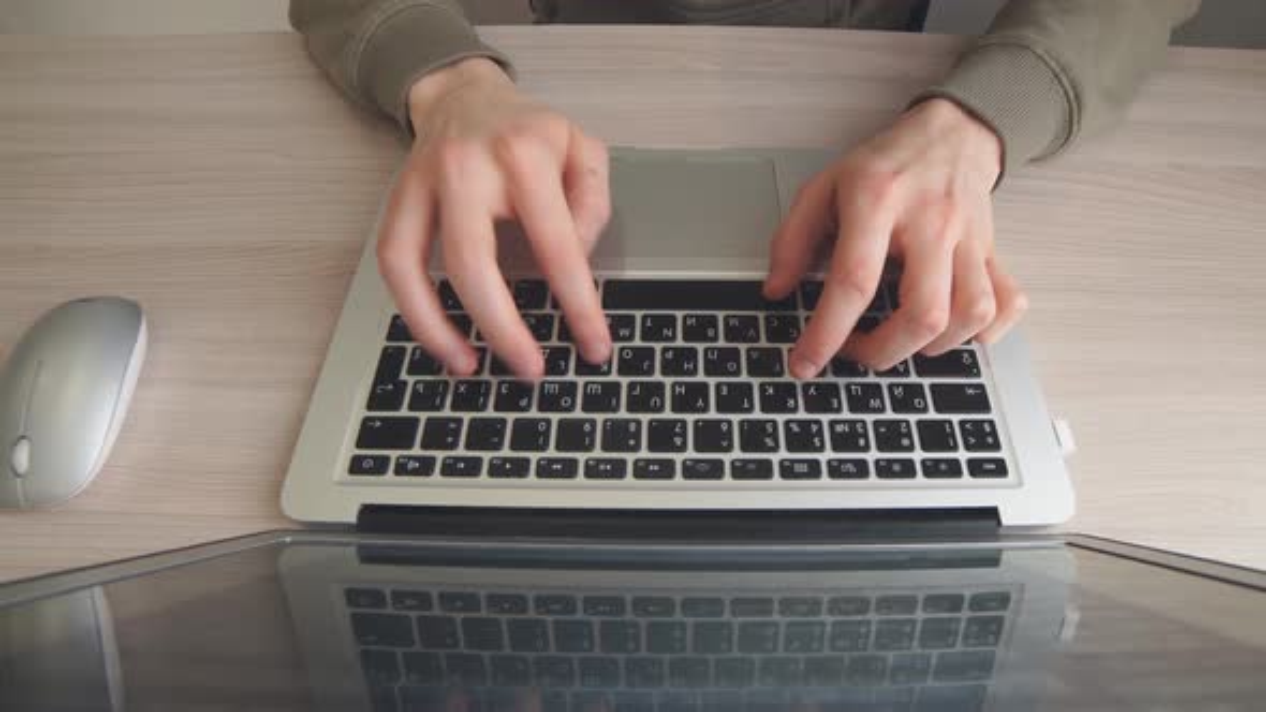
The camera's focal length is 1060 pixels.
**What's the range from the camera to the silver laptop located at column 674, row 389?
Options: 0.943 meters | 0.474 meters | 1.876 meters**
0.474 meters

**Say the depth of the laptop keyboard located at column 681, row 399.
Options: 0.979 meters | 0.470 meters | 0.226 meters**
0.470 meters

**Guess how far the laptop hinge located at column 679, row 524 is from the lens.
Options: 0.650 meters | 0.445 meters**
0.445 meters

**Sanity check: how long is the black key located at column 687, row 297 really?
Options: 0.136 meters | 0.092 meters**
0.092 meters

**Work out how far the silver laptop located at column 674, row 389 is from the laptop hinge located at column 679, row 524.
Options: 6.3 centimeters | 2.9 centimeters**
6.3 centimeters

